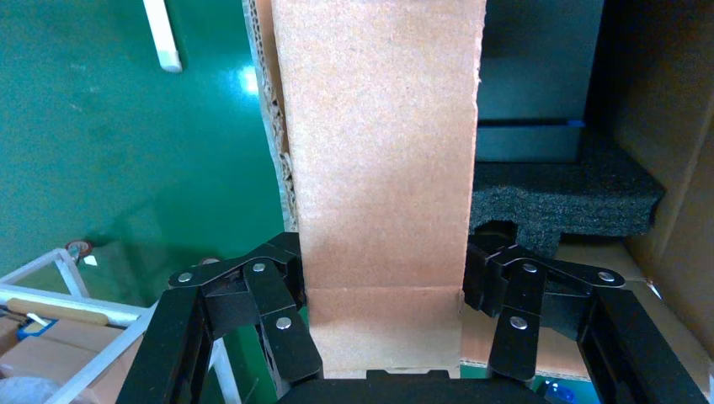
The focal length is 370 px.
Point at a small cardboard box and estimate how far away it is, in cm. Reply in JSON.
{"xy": [380, 143], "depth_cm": 11.1}
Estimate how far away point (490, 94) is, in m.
0.421
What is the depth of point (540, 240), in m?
0.372
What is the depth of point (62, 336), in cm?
107.6
